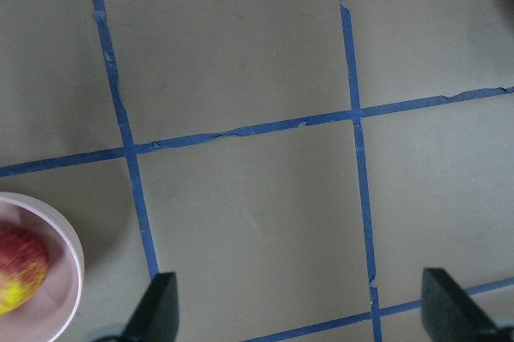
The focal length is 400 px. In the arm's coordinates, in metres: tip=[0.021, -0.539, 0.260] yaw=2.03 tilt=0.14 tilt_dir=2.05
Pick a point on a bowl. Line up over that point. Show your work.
Bowl: pixel (41, 319)
Going straight down, the gripper lands at: (244, 169)
Offset right in the picture ≈ -0.197 m
Offset up in the picture ≈ -0.135 m
Picture right, in the arm's axes = (cos(yaw), sin(yaw)) = (cos(2.03), sin(2.03)) = (-0.443, 0.896)
Picture up, in the arm's axes = (-sin(yaw), cos(yaw)) = (-0.896, -0.443)
Move = offset right × picture right + offset up × picture up = -0.197 × (-0.443, 0.896) + (-0.135) × (-0.896, -0.443) = (0.208, -0.117) m
New position = tip + move = (0.021, -0.539) + (0.208, -0.117) = (0.229, -0.656) m
Distance to move = √(0.208² + (-0.117)²) = 0.239 m
Lined up to begin with (within 0.02 m)? 0.239 ≥ 0.02, so no
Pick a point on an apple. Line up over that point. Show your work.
Apple: pixel (18, 255)
Going straight down, the gripper lands at: (244, 169)
Offset right in the picture ≈ -0.204 m
Offset up in the picture ≈ -0.062 m
Picture right, in the arm's axes = (cos(yaw), sin(yaw)) = (cos(2.03), sin(2.03)) = (-0.443, 0.896)
Picture up, in the arm's axes = (-sin(yaw), cos(yaw)) = (-0.896, -0.443)
Move = offset right × picture right + offset up × picture up = -0.204 × (-0.443, 0.896) + (-0.062) × (-0.896, -0.443) = (0.146, -0.155) m
New position = tip + move = (0.021, -0.539) + (0.146, -0.155) = (0.167, -0.694) m
Distance to move = √(0.146² + (-0.155)²) = 0.213 m
Lined up to begin with (within 0.02 m)? 0.213 ≥ 0.02, so no
